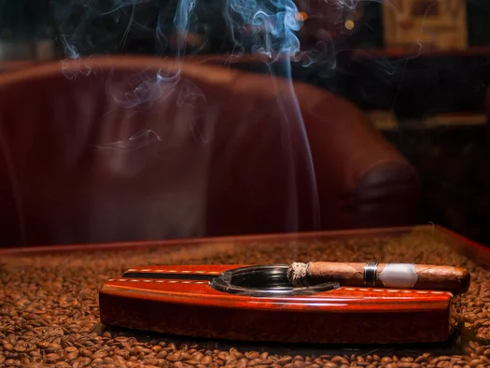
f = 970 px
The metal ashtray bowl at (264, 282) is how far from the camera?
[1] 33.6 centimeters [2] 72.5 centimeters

2

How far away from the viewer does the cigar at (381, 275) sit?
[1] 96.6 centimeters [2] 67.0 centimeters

2

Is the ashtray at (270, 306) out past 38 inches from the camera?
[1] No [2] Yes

1

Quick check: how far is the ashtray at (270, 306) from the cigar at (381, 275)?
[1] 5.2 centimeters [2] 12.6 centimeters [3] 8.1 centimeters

3

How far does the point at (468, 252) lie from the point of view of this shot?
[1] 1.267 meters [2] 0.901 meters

2

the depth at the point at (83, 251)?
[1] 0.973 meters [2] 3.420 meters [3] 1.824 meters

1

